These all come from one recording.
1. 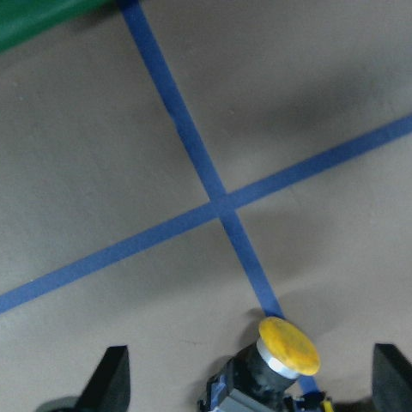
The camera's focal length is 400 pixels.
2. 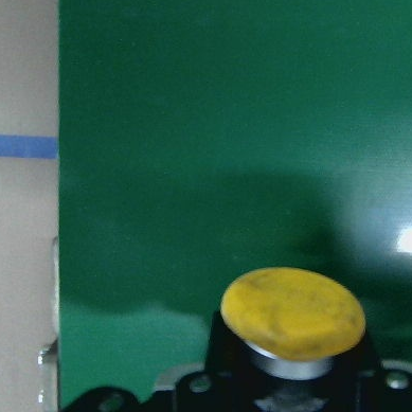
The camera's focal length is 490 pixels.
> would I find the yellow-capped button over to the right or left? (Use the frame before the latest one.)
right
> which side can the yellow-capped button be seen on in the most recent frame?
right
